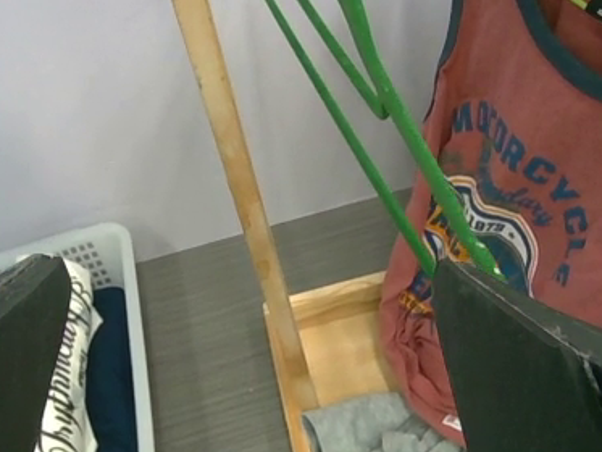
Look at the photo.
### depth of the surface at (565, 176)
That's 46.2 cm.

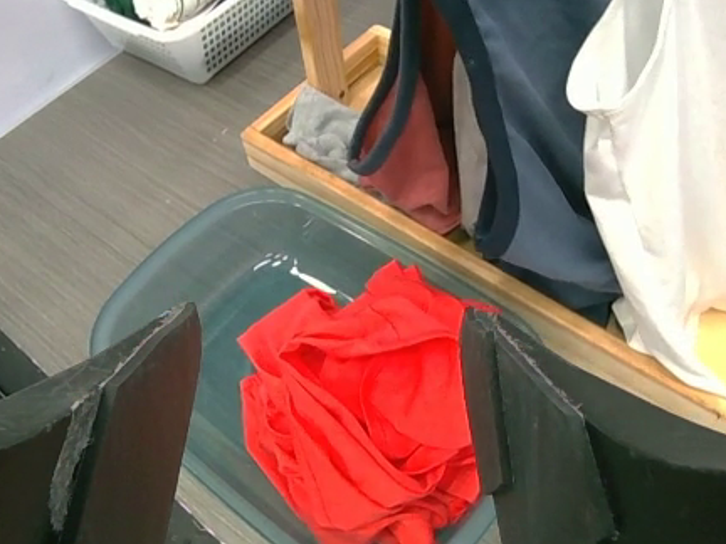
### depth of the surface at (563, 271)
That's 43.9 cm.

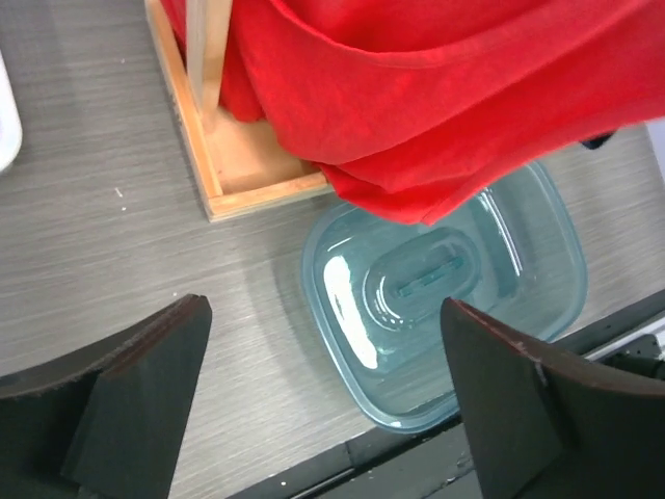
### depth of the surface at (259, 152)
That's 47.0 cm.

